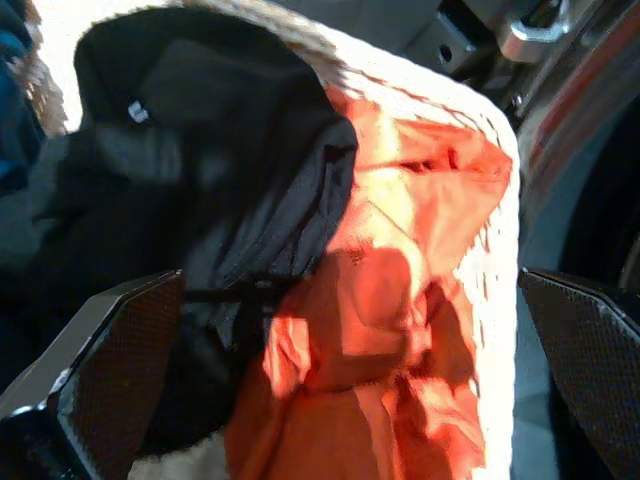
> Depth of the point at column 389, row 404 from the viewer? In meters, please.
0.180 m
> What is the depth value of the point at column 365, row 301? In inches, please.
7.0 in
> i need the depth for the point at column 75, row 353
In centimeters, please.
6.3 cm
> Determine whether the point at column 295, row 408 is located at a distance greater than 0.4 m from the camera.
no
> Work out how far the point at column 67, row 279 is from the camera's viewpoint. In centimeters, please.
16.1 cm
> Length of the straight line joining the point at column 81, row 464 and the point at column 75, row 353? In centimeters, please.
1.7 cm
